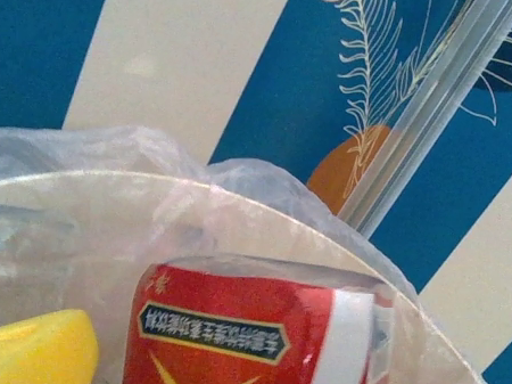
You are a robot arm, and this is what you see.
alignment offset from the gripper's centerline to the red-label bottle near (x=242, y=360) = 0.015 m to the left; 0.003 m down
